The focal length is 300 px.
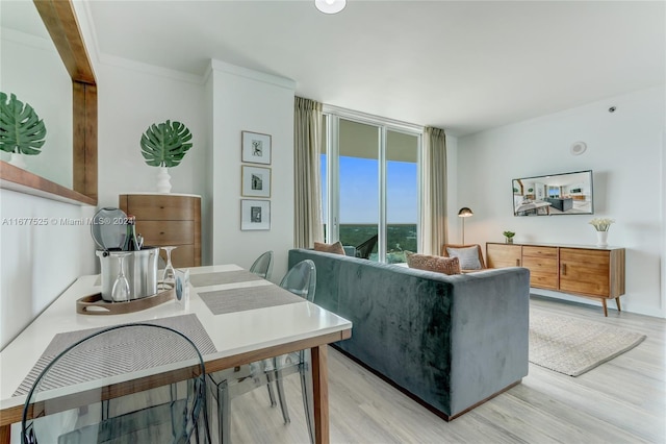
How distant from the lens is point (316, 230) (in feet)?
13.2

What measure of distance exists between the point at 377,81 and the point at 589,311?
12.8 ft

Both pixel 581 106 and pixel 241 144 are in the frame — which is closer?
pixel 241 144

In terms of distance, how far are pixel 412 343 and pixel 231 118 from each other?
2724 millimetres

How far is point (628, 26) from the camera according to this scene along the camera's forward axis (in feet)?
8.16

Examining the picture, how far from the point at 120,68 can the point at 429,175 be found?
15.0 feet

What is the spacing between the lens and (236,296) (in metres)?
1.43

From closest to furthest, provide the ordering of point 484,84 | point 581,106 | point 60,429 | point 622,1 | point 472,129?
point 60,429, point 622,1, point 484,84, point 581,106, point 472,129

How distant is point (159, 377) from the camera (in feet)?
2.49

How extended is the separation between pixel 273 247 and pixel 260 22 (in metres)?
2.15

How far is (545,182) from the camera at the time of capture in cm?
452

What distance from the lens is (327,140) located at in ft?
14.3

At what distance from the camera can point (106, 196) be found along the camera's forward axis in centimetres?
297

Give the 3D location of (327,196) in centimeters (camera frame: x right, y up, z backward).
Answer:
(-8, 36, -430)

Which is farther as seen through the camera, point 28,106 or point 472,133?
point 472,133

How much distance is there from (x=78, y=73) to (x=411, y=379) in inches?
134

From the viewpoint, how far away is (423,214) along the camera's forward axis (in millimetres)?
5406

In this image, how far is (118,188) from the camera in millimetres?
3020

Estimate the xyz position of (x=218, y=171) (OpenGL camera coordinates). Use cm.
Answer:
(-118, 52, -310)

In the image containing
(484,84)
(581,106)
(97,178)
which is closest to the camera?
(97,178)

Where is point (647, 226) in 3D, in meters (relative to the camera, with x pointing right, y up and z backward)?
(3.79, -0.06, -3.65)

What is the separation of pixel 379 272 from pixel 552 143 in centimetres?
411

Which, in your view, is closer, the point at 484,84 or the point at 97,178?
the point at 97,178
